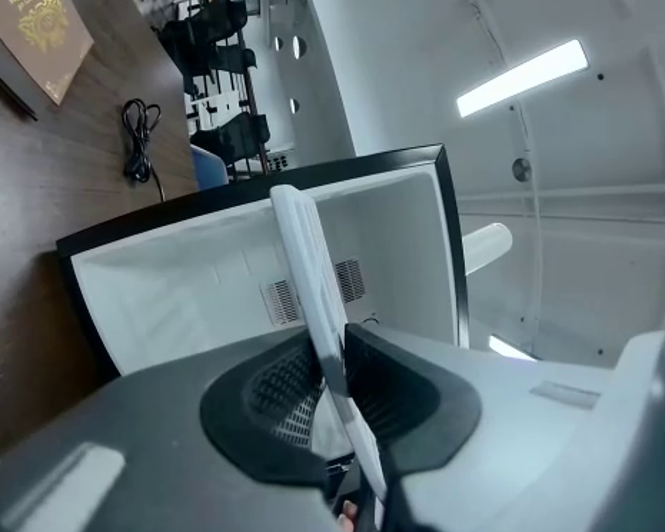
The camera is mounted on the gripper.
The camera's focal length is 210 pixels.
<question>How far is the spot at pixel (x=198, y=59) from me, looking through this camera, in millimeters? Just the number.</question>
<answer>1157</answer>
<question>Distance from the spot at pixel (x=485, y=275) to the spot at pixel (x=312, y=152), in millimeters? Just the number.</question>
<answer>3287</answer>
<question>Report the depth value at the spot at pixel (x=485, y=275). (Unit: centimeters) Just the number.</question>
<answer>262.9</answer>
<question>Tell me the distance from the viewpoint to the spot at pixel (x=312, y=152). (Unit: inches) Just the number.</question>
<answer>129.7</answer>
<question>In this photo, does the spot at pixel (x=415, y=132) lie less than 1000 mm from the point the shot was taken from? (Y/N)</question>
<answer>N</answer>
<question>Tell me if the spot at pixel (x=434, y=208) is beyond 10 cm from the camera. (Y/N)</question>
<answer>Y</answer>
